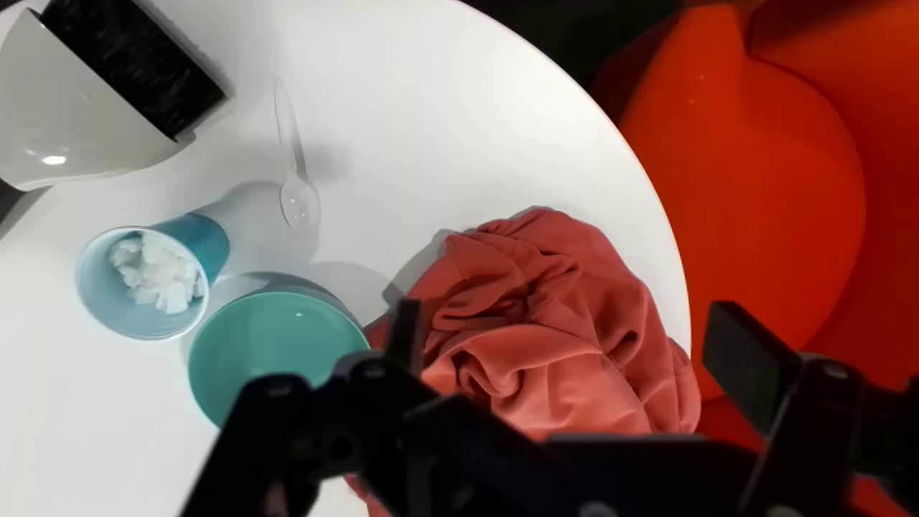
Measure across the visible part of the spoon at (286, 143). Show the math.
Actual size ≈ 13.5 cm
Edge pixels: (275, 91), (306, 231)
Apparent size = √((306 - 275)² + (231 - 91)²) = 143 px
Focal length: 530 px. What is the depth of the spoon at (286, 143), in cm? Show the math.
Depth = focal length · actual size / apparent size = 530 · 13.5 / 143 = 50.0 cm
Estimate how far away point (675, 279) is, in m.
0.60
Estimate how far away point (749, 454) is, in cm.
9.1
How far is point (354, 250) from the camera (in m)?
0.54
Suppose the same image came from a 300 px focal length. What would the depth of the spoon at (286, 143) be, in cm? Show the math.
Depth = focal length · actual size / apparent size = 300 · 13.5 / 143 = 28.3 cm
